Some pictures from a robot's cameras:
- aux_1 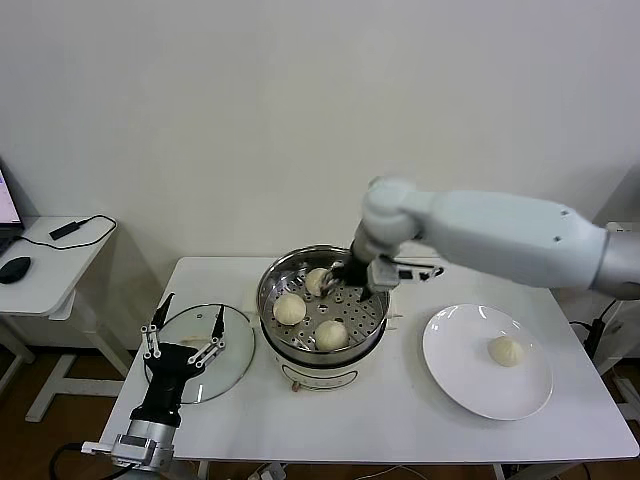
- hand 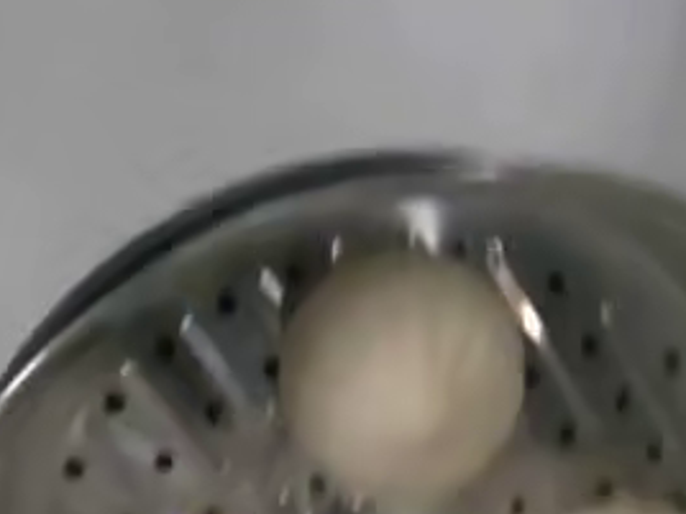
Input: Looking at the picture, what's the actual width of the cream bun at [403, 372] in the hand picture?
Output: 2.8 inches wide.
